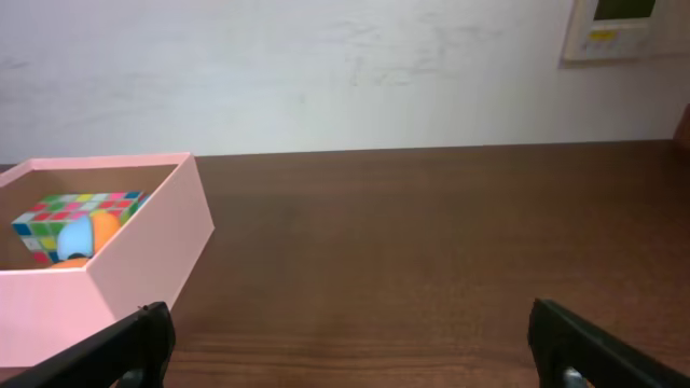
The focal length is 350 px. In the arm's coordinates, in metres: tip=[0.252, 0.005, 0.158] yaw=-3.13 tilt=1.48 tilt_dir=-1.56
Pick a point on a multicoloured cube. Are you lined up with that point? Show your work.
Multicoloured cube: at (39, 224)
Going straight down, the gripper lands: below the image
Gap right in the image ≈ -0.318 m
Gap up in the image ≈ 0.228 m
Image right, in the arm's axes = (cos(yaw), sin(yaw)) = (cos(-3.13), sin(-3.13)) = (-1.000, -0.012)
Image up, in the arm's axes = (-sin(yaw), cos(yaw)) = (0.012, -1.000)
Move = gap right × image right + gap up × image up = -0.318 × (-1.000, -0.012) + 0.228 × (0.012, -1.000) = (0.321, -0.224) m
Goal = tip + move = (0.252, 0.005) + (0.321, -0.224) = (0.573, -0.219) m
Length of the move = √(0.321² + (-0.224)²) = 0.391 m
Lined up (within 0.02 m)? 0.391 ≥ 0.02, so no
